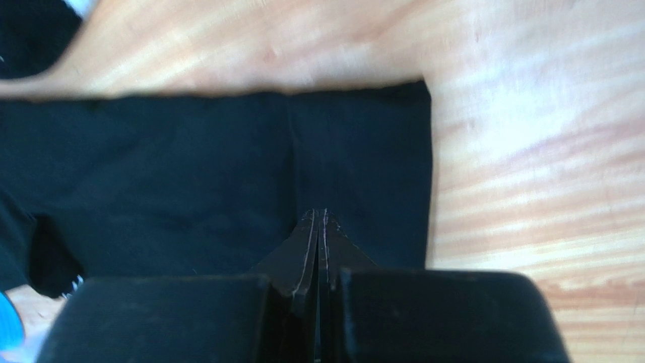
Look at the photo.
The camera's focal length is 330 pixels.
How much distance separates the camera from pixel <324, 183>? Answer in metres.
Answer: 0.209 m or so.
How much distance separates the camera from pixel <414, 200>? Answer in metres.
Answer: 0.197 m or so.
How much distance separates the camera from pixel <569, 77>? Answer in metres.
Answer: 0.150 m or so.
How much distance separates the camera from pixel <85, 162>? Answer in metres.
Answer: 0.261 m or so.
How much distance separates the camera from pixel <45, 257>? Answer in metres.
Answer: 0.318 m or so.
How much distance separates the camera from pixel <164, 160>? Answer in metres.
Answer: 0.241 m or so.
